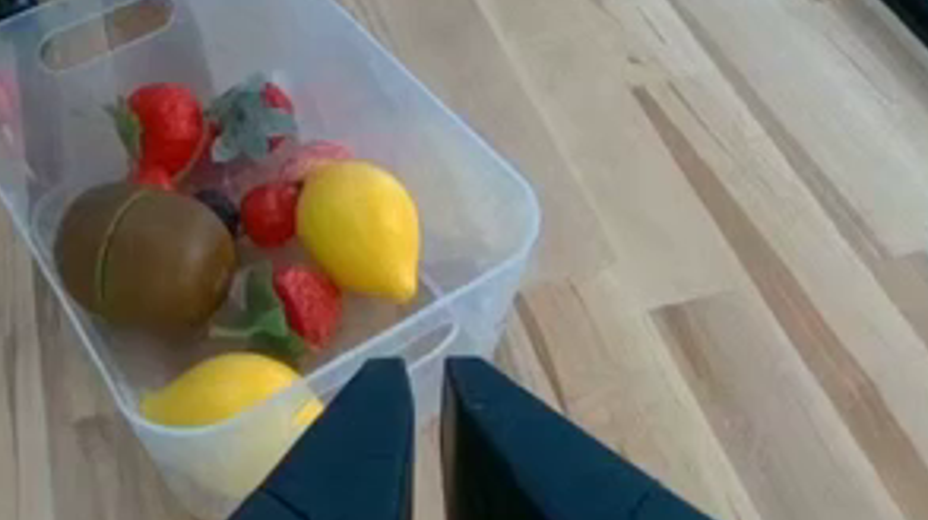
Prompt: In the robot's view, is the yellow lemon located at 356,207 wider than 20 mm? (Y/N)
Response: Y

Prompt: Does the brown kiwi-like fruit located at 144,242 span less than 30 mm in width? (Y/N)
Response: N

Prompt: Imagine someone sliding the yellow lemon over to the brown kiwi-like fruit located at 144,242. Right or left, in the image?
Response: left

